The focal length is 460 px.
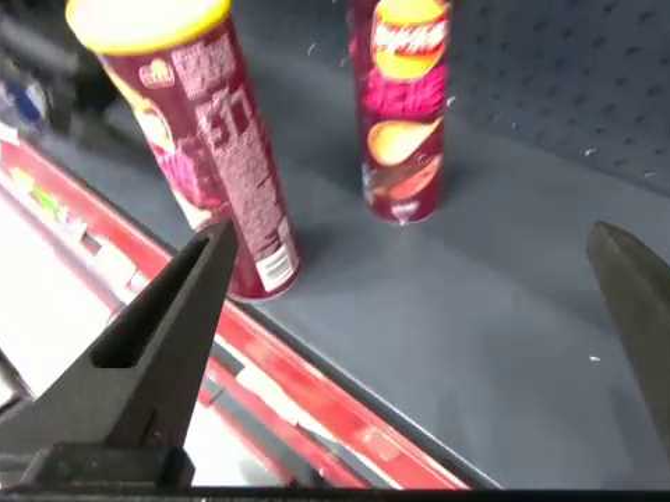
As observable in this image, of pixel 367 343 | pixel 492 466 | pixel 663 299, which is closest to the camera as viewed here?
pixel 663 299

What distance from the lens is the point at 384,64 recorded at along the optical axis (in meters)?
0.270

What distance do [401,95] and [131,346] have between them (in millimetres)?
239

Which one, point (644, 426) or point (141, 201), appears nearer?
point (644, 426)

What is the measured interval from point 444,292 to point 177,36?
0.233m

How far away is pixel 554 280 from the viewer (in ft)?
1.063

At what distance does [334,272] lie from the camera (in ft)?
1.162

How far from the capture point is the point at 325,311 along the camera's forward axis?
332 mm

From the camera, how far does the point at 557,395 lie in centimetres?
27.3

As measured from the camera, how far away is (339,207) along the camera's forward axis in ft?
1.312

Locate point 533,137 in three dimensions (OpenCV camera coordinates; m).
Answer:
(0.187, -0.107, 0.416)

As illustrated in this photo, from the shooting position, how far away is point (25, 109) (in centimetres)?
51.4

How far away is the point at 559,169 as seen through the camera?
0.397 m

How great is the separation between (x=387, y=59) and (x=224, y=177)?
11.7 centimetres

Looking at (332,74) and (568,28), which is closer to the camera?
(568,28)

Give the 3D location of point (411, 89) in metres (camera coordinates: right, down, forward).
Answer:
(0.047, -0.100, 0.280)

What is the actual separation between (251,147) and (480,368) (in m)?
0.195

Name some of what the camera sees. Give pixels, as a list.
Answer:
- yellow plastic lid [151, 20]
